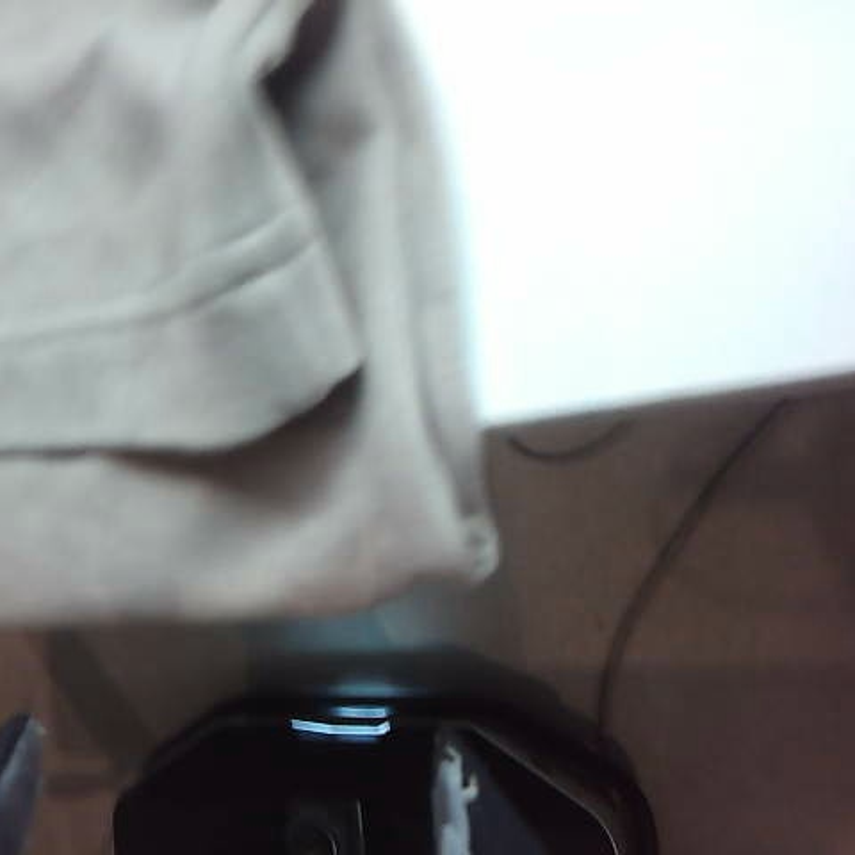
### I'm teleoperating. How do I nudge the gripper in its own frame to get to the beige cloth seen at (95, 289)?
left: 0.029 metres, up: 0.029 metres, forward: 0.068 metres

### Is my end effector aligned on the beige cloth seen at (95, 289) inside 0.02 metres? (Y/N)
N

